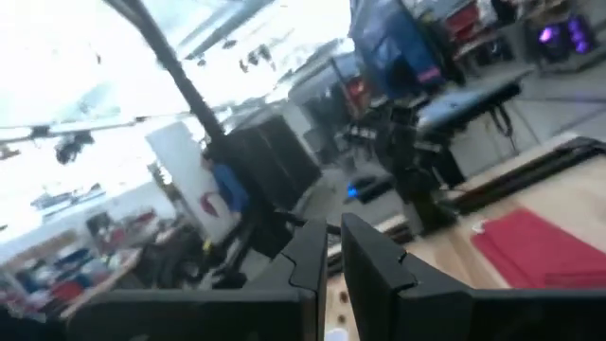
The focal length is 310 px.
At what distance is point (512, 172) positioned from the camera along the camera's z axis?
0.76 m

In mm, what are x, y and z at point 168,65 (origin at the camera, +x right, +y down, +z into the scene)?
(-320, -250, 722)

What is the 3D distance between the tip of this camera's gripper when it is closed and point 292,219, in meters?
0.73

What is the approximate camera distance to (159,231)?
3.66 metres

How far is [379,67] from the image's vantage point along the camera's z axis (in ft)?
4.50

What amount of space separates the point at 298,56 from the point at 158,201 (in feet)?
8.76

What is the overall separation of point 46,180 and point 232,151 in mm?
3510

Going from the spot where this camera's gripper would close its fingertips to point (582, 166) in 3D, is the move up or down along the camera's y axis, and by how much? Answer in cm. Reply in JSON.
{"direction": "up", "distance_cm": 3.0}

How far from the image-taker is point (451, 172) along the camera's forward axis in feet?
3.40

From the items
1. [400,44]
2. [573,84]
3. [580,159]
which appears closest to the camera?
[580,159]

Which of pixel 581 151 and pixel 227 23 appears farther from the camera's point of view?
pixel 227 23

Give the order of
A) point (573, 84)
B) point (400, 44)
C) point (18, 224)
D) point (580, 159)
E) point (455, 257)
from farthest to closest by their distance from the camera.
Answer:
point (573, 84) > point (18, 224) > point (400, 44) > point (580, 159) > point (455, 257)

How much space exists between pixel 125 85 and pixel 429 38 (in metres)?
3.44

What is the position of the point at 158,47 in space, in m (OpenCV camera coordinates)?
(-0.339, -0.290, 0.714)

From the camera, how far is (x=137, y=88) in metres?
3.53

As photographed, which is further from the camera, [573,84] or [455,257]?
[573,84]

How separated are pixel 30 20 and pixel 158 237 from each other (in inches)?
92.85

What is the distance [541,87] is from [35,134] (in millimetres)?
5852

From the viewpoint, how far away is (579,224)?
515mm

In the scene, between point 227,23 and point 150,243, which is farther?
point 227,23

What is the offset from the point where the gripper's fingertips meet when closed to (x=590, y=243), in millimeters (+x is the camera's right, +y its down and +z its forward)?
(431, 93, 360)

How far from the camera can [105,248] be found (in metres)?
3.25

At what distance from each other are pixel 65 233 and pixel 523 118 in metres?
5.09

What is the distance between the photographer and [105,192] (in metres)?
3.48

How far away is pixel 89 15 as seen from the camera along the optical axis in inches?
106.45

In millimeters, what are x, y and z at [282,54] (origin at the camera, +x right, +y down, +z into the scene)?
(-295, -1643, 4297)

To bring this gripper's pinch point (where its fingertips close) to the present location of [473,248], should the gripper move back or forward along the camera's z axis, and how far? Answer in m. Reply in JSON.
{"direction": "forward", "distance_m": 0.504}
